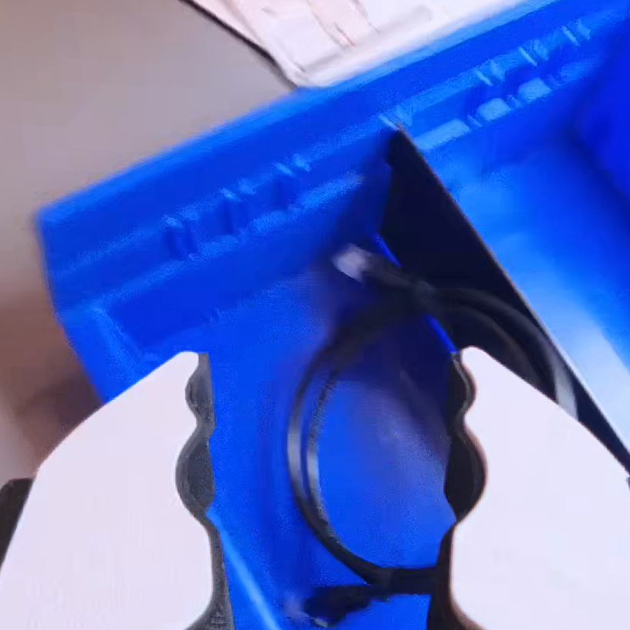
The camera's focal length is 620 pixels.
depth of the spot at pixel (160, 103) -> 0.345 metres
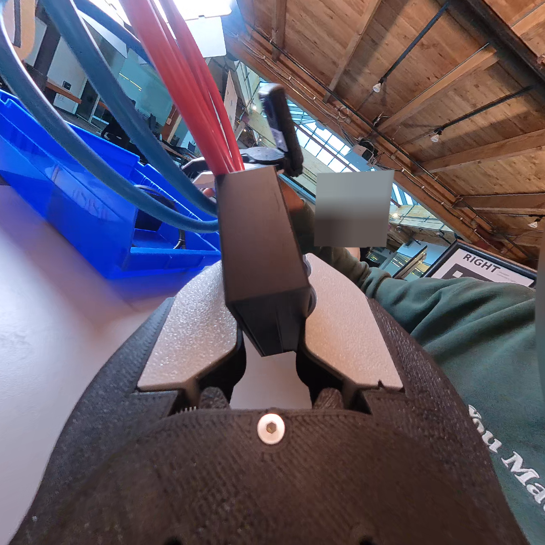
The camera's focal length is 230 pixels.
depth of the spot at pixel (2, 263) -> 0.208 metres
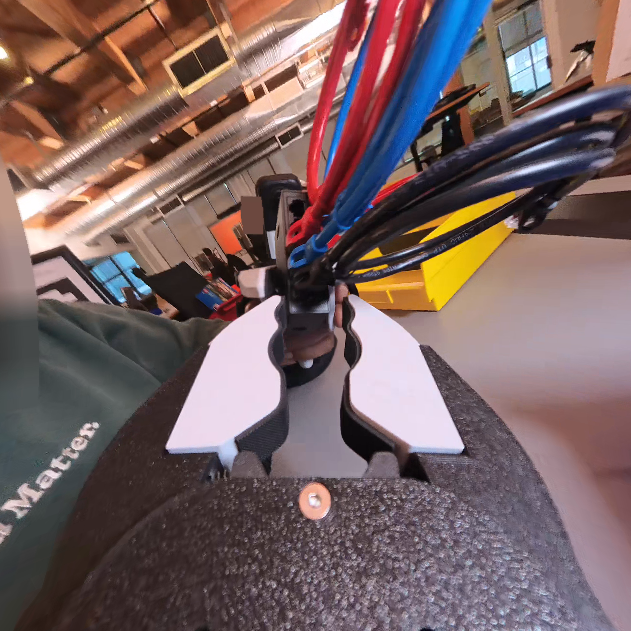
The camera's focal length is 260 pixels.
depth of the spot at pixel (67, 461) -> 0.229 metres
